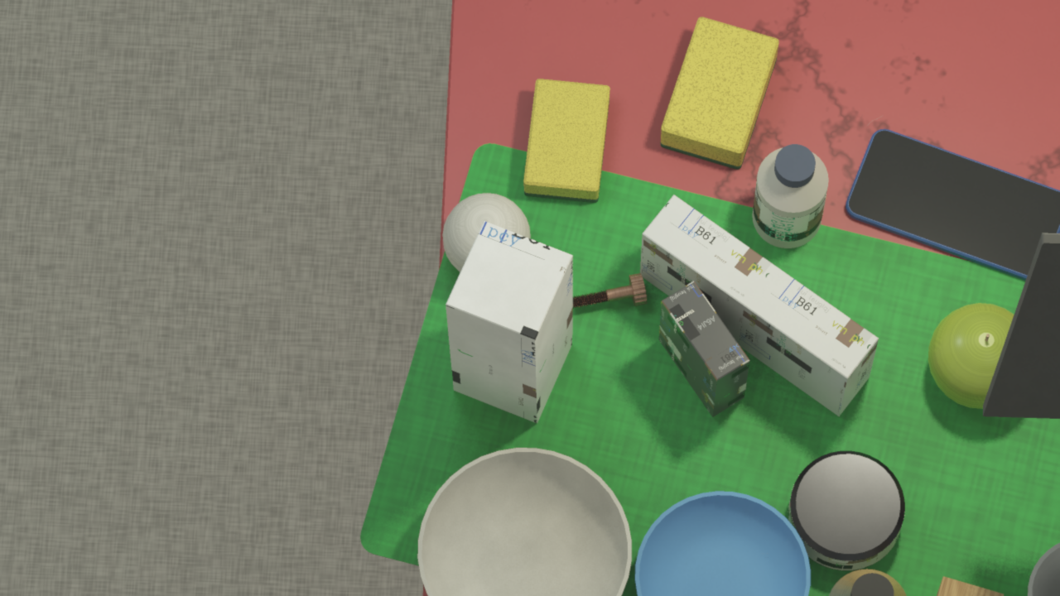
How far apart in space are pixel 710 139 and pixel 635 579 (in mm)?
352

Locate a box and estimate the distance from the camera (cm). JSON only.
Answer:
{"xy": [510, 321], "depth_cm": 256.9}

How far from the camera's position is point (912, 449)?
273.6 cm

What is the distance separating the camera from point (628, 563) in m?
2.667

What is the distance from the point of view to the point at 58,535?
3.697 m

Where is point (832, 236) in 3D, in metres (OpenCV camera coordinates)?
(0.233, -0.047, 2.795)

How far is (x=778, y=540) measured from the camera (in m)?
2.695

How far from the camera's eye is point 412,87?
3.862m

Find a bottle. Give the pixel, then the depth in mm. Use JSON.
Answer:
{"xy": [790, 196], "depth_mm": 2712}

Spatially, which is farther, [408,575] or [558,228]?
[408,575]

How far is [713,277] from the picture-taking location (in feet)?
8.817

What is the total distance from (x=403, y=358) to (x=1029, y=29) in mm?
1080

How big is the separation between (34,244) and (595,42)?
3.670ft

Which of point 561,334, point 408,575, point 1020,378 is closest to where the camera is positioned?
point 1020,378

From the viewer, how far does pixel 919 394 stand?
2750 mm

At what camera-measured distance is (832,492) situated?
2688mm

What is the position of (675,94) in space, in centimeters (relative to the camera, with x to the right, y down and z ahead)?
(11.2, -15.6, 279.8)

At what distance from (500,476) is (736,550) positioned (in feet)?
0.603

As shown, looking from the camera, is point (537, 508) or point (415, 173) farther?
point (415, 173)
